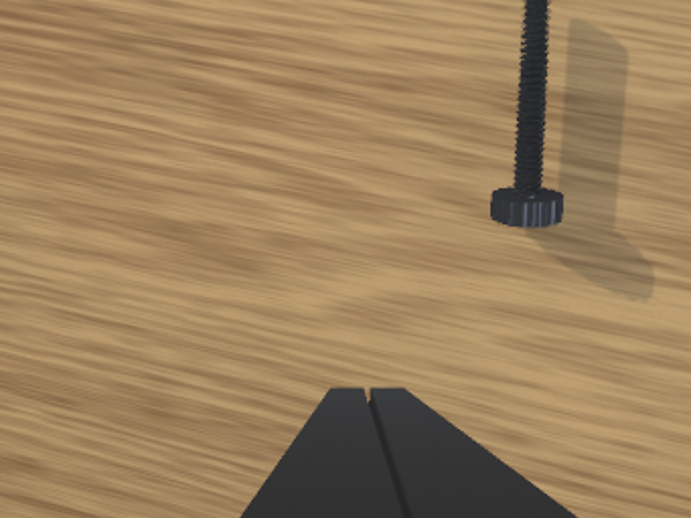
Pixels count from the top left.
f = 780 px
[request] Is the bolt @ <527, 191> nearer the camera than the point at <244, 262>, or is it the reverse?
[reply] The bolt @ <527, 191>
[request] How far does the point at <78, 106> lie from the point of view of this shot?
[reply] Around 0.147 metres
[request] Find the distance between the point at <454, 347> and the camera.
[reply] Around 0.153 metres
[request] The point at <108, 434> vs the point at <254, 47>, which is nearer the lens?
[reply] The point at <254, 47>
